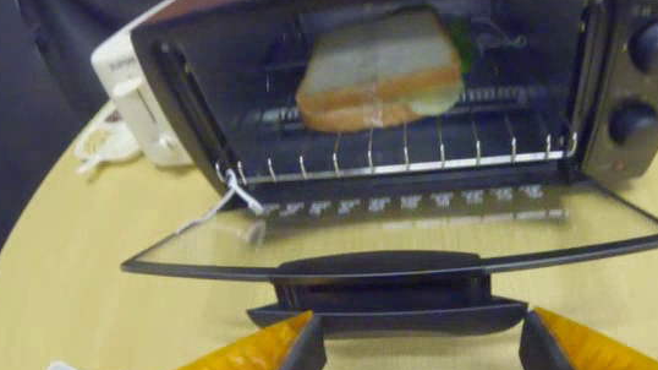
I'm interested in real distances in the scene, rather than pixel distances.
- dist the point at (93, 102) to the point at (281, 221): 653 mm.
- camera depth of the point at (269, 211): 309 mm.
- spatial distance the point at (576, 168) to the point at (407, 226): 130 mm.
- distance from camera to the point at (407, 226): 289 mm.
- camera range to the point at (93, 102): 717 mm.
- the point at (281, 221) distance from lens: 315 mm.
